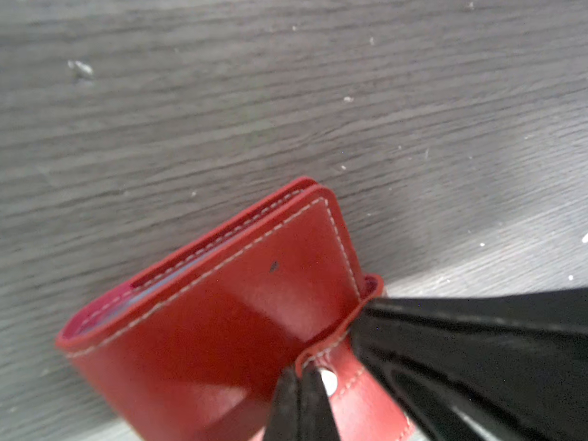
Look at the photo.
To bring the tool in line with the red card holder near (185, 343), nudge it left.
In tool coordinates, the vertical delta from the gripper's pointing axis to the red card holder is 3 cm up.
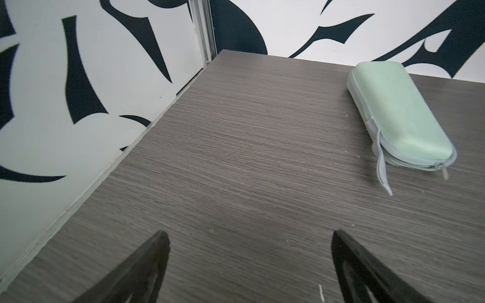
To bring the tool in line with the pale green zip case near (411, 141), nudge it right.
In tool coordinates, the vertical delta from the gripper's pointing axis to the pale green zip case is 1 cm up.
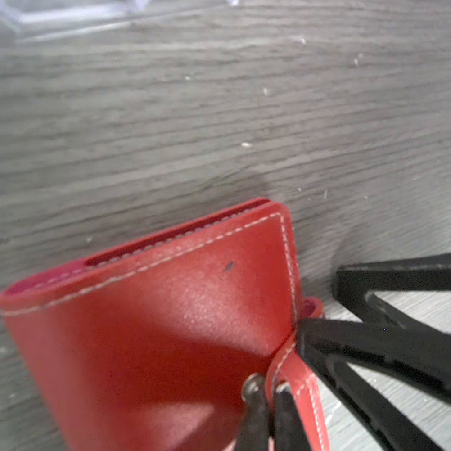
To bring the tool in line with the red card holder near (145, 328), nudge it left.
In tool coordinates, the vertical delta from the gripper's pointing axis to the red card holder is 4 cm up.
